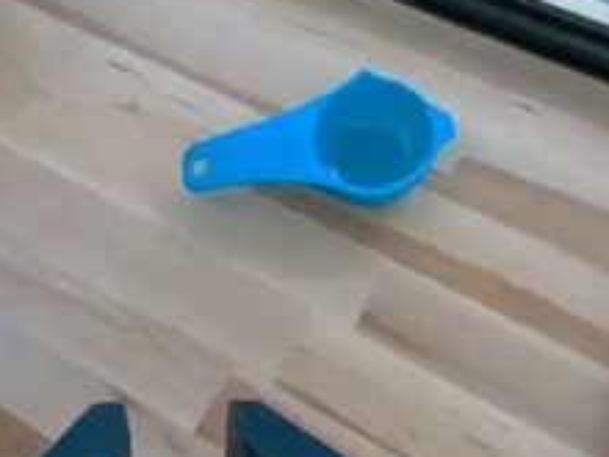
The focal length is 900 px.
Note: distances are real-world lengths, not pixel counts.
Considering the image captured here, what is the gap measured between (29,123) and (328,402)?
24.6 cm

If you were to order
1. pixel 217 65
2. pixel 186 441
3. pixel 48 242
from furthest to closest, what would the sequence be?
1. pixel 217 65
2. pixel 48 242
3. pixel 186 441

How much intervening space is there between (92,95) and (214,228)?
11.7cm

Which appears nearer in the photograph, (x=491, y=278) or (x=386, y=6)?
(x=491, y=278)

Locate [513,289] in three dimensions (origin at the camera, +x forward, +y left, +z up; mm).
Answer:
(497, -103, -32)

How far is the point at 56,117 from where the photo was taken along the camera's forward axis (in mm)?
539

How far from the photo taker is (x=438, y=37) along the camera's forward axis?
546 millimetres

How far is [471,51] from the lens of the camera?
54.3 cm

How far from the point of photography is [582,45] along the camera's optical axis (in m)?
0.528

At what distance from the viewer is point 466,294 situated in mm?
497

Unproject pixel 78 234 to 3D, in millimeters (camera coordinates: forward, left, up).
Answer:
(513, 132, -3)

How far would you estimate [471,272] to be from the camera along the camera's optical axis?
0.500 meters

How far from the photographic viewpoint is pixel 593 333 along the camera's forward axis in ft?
1.601

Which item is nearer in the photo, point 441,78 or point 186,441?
point 186,441

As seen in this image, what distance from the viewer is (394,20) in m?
0.551

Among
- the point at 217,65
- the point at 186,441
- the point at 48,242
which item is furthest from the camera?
the point at 217,65

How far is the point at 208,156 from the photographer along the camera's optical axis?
50.0cm

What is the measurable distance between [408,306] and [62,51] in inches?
10.31

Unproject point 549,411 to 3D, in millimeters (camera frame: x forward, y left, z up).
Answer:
(476, -117, -91)

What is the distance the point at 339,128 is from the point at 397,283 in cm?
8.8

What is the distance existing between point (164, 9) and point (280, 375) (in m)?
0.239

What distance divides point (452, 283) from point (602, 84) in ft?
0.449

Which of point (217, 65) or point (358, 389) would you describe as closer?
point (358, 389)
